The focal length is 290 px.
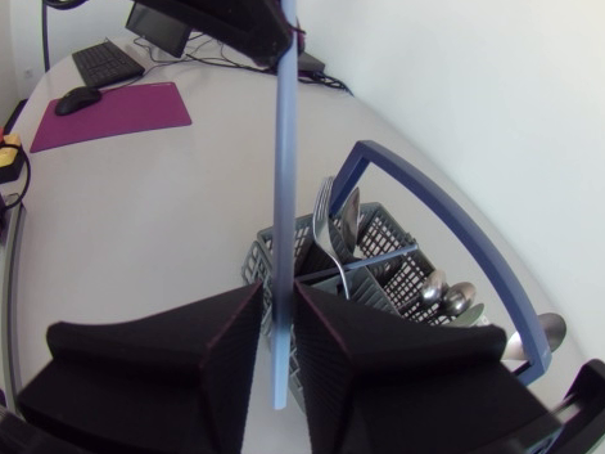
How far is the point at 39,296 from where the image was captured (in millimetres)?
231

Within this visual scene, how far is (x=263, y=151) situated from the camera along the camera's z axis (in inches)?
21.03

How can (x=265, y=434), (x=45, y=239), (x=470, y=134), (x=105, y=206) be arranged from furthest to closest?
(x=470, y=134) > (x=105, y=206) > (x=45, y=239) > (x=265, y=434)

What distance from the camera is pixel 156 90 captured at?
0.60 m

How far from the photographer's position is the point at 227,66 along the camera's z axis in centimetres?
81.7

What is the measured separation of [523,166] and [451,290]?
480 millimetres

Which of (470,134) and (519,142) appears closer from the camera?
(519,142)

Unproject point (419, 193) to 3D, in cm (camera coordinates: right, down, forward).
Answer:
(7.6, -2.1, 17.8)

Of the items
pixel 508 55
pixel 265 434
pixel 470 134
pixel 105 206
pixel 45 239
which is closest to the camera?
pixel 265 434

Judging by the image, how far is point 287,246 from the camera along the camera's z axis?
104mm

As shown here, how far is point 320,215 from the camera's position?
0.782 feet

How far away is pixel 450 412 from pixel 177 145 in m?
0.54

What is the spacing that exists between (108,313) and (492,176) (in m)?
0.77

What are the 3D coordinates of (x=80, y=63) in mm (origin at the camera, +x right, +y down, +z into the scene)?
(-711, -523, 627)

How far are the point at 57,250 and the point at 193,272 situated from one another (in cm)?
19.2

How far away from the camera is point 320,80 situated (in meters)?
0.88

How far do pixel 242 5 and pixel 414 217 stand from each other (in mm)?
517

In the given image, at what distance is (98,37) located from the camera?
1600 mm

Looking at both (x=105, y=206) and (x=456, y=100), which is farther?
(x=456, y=100)

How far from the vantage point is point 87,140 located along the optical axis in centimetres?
42.5

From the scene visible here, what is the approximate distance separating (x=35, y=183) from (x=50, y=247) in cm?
15.5

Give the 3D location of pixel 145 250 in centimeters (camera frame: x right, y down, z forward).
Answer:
(-19.4, 3.1, 32.6)

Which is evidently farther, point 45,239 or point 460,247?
point 460,247
